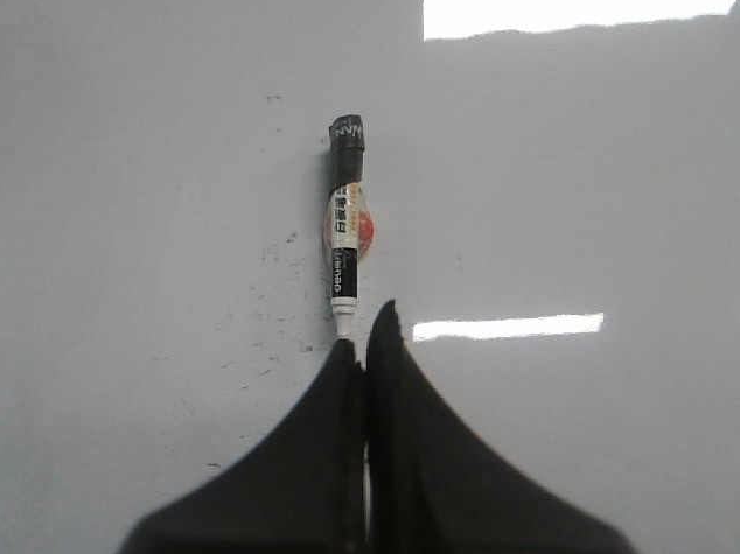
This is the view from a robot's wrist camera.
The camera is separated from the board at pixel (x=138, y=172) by 35 centimetres.
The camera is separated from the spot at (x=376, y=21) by 37 centimetres.
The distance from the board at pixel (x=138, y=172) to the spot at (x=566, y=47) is 28 centimetres.
